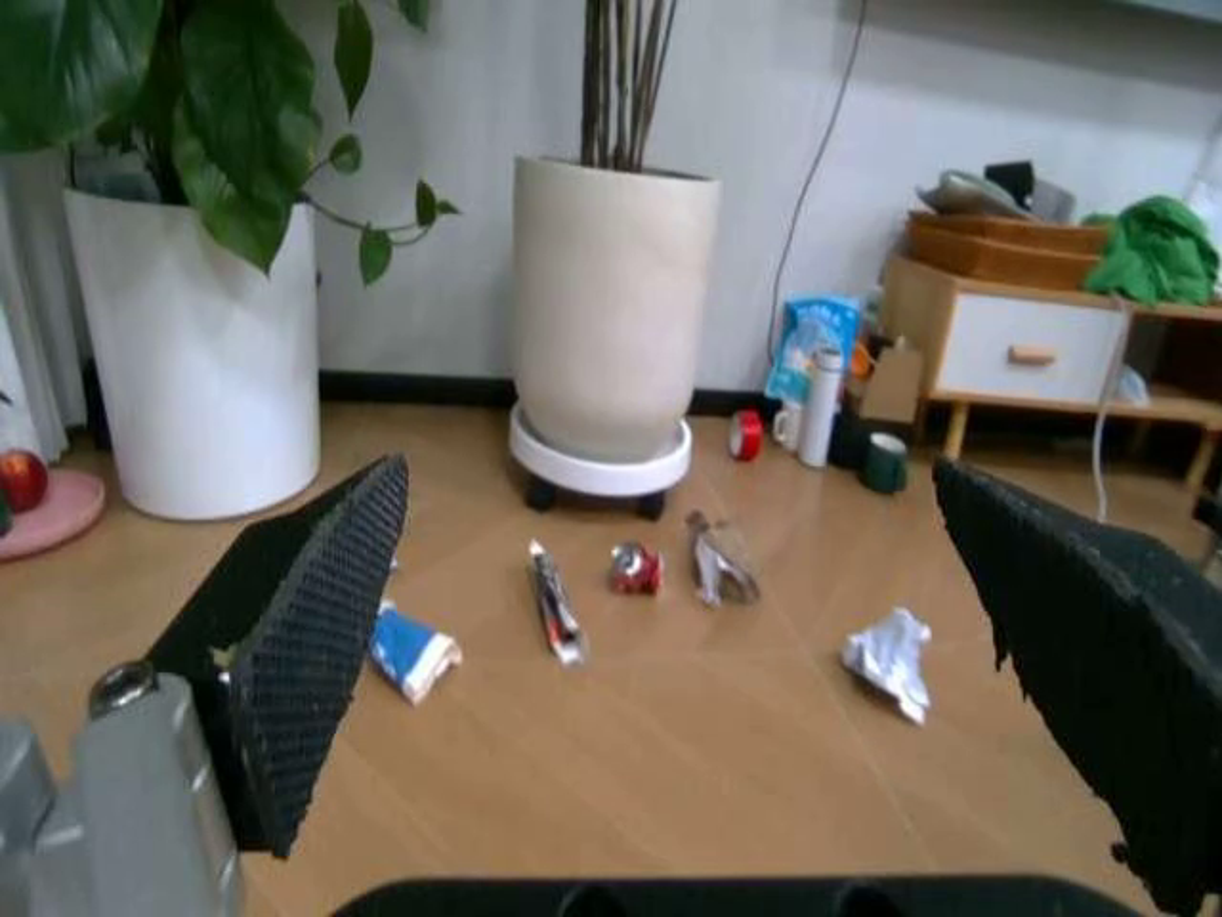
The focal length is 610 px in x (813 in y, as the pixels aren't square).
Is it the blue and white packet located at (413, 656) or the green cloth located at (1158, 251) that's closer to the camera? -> The blue and white packet is nearer.
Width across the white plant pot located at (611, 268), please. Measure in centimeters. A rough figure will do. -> Something like 35 cm.
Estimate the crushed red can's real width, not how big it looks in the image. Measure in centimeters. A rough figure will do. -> Close to 8 cm.
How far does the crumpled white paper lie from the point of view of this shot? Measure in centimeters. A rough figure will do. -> It's 91 cm away.
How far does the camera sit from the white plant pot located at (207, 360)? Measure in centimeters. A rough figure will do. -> The camera is 99 cm from the white plant pot located at (207, 360).
